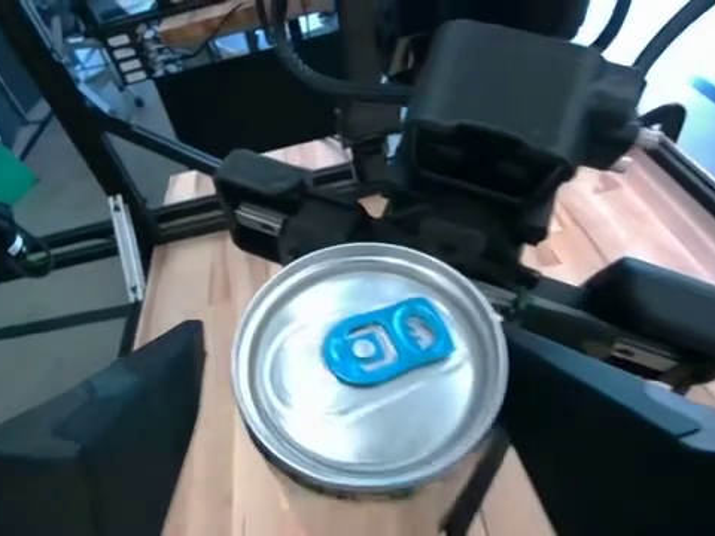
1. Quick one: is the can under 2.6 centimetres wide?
no
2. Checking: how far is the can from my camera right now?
roughly 9.2 centimetres
